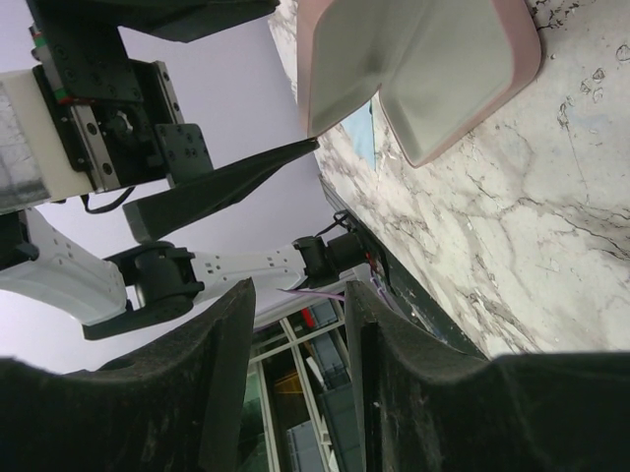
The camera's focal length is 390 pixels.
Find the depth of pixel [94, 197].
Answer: 83.3 centimetres
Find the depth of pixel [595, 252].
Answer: 17.6 centimetres
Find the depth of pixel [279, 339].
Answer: 299.7 centimetres
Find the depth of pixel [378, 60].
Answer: 23.4 centimetres
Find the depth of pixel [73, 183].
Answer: 18.0 centimetres
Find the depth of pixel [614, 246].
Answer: 16.3 centimetres
